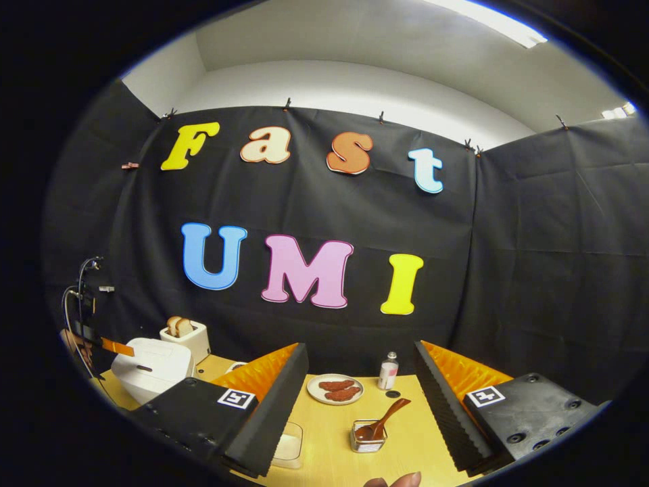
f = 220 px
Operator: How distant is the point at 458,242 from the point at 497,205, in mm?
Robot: 303 mm.
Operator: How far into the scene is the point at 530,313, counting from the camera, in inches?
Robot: 20.0 in.
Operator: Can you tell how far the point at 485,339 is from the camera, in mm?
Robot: 689 mm.
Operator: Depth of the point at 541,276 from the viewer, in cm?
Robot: 49.9 cm.
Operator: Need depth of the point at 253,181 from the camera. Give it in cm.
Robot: 89.1 cm.
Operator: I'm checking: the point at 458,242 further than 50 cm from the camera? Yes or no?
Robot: Yes.
